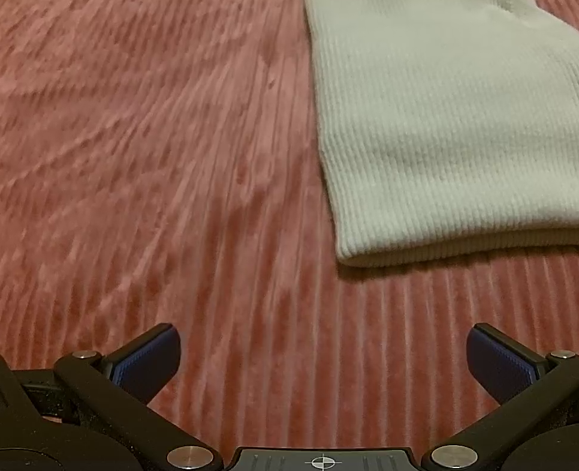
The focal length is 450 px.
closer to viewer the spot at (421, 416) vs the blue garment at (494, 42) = Can't see any blue garment
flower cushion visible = NO
